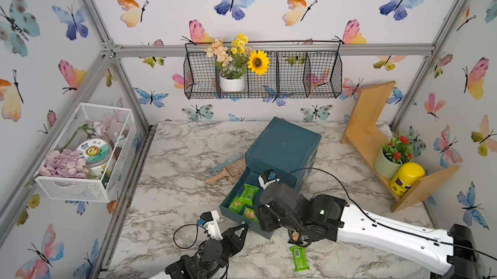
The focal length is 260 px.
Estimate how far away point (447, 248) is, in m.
0.422
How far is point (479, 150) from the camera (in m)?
0.780
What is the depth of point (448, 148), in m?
0.911
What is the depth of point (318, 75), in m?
1.013
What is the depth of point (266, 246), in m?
0.878
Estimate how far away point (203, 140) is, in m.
1.181
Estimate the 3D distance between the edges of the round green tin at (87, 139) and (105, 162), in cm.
8.5
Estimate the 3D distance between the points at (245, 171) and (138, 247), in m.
0.443
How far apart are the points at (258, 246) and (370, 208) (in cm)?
44.1
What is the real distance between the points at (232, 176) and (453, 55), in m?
0.893
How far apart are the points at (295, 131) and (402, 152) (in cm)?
37.0
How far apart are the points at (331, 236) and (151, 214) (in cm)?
69.3
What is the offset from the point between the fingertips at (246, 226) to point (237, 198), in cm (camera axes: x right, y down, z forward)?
-3.4, -7.4, 6.7
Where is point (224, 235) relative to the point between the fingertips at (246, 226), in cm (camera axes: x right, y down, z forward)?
-5.8, -0.1, -9.3
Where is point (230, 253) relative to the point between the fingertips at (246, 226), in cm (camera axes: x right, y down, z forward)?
-4.0, 4.7, -9.5
